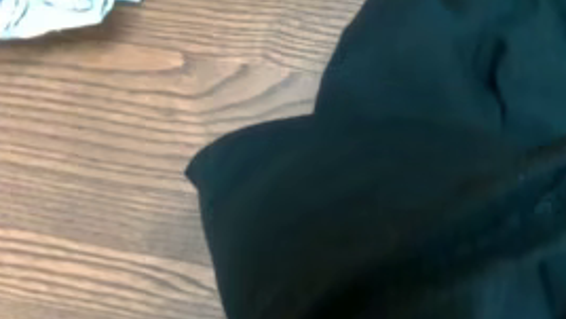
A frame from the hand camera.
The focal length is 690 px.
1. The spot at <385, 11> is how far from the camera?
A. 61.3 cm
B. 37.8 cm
B
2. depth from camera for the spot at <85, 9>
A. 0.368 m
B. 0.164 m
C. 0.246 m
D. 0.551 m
A
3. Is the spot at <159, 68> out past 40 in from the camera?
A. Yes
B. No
B
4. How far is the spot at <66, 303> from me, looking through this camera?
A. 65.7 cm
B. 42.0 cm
B
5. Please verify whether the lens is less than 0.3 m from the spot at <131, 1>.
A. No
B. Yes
A
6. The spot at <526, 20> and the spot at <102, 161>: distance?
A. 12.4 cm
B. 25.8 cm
B
